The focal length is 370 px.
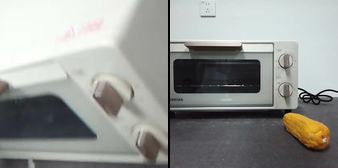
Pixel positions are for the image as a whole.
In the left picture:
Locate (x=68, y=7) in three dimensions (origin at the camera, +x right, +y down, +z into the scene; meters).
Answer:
(-0.015, -0.073, 0.365)

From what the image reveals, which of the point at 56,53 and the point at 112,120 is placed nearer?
the point at 56,53

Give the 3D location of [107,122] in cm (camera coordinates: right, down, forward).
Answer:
(2.4, 3.9, 37.9)

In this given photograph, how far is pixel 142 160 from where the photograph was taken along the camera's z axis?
0.421 meters

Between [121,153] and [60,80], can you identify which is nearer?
[60,80]

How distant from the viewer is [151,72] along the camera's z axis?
0.316 meters

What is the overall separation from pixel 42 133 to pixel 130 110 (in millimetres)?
160

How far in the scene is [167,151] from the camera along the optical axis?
14.93 inches

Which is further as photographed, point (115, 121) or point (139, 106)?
point (115, 121)

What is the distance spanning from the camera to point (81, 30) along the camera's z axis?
31.9 centimetres

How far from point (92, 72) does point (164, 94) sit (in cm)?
6.5

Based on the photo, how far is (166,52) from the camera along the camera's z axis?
0.337 meters

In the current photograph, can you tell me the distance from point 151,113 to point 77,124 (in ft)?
0.335

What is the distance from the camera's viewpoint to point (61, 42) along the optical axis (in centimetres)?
32.7

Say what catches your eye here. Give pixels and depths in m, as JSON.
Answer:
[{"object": "whole oven", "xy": [89, 77], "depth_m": 0.324}]

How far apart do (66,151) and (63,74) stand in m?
0.168

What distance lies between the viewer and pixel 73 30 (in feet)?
1.077

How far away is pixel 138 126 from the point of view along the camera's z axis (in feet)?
1.173
